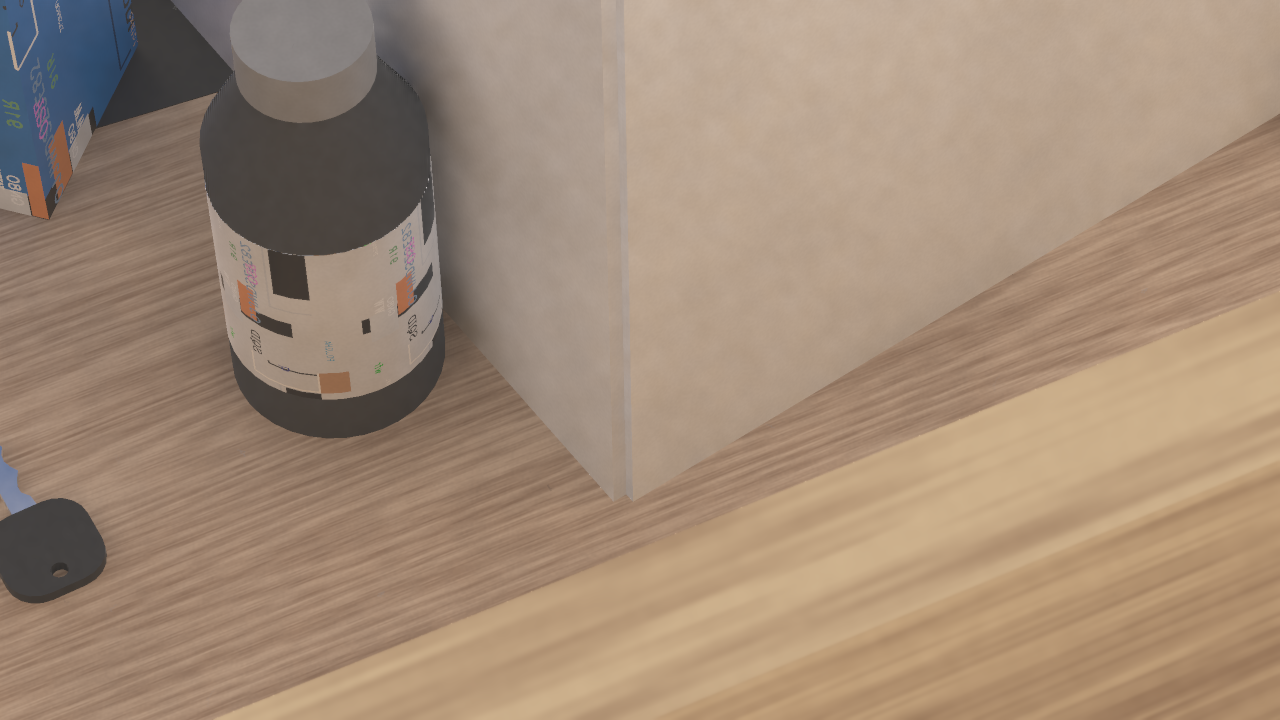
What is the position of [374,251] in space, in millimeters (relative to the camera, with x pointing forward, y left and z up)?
(862, 57, 23)

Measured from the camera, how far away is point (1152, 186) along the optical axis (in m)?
0.951

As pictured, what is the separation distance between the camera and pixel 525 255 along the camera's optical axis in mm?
869

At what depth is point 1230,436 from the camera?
1.435ft

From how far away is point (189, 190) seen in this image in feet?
3.131

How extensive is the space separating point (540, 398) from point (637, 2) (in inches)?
6.27

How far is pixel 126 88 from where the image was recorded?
3.194ft

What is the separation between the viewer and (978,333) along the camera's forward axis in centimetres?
92.7

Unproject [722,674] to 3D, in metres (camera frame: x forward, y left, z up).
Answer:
(0.420, -0.009, -0.033)

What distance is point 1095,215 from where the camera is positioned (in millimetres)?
943

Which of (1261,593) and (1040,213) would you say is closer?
(1261,593)

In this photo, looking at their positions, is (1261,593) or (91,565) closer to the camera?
(1261,593)

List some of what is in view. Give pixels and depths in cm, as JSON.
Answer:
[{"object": "bottle", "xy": [323, 221], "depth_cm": 84.8}]

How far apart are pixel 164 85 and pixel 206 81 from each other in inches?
0.40

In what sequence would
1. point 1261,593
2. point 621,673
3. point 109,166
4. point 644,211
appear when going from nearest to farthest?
point 621,673 < point 1261,593 < point 644,211 < point 109,166

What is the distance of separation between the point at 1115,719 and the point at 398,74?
42.8 cm

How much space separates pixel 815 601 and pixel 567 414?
47.3cm

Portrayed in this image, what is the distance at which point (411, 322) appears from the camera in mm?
890
